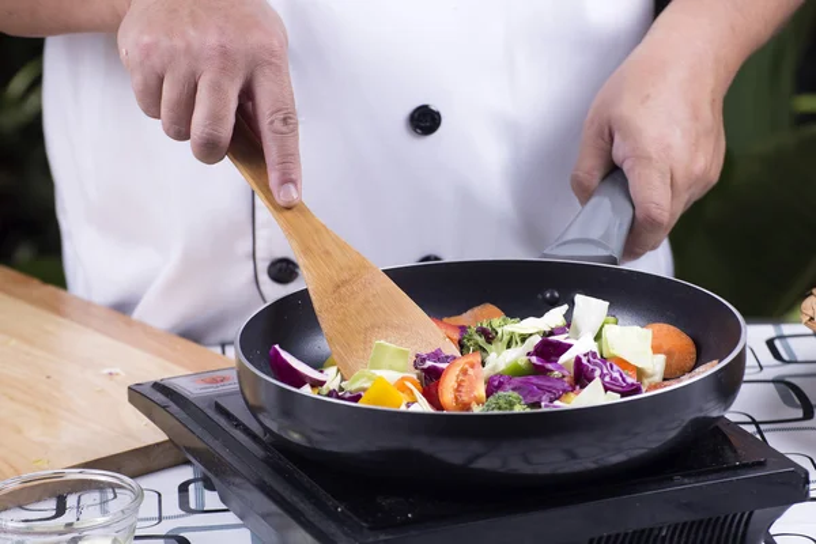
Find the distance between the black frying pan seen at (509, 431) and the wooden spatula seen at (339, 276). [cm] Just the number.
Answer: 23.6
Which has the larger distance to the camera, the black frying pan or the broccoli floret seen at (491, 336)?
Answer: broccoli floret
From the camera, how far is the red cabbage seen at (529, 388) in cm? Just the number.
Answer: 92.9
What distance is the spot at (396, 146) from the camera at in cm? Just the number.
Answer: 138.0
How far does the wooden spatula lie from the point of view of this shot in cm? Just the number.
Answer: 105.1
